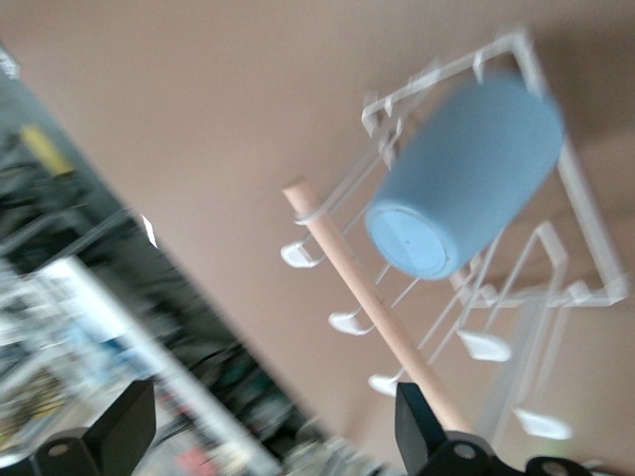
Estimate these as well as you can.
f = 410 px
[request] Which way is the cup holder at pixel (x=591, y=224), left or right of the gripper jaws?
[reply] right
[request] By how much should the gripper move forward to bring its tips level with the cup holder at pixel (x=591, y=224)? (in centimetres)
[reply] 14.7
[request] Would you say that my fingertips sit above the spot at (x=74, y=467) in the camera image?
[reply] yes
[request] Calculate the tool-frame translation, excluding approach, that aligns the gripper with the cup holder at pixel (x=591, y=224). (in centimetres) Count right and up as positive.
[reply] 22.8, 7.0
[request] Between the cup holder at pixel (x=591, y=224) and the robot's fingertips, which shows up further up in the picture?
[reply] the cup holder at pixel (x=591, y=224)
